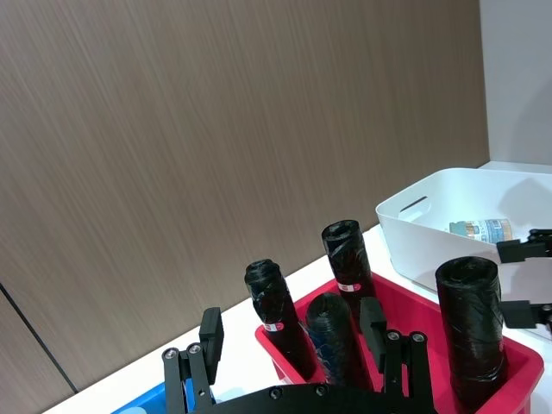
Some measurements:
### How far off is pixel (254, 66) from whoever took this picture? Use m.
About 0.545 m

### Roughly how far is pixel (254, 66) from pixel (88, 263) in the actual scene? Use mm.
About 390 mm

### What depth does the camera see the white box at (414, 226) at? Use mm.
About 456 mm

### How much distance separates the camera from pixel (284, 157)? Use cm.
About 59.9 cm

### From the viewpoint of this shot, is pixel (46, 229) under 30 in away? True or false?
True

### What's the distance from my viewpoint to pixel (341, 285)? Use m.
About 0.413 m

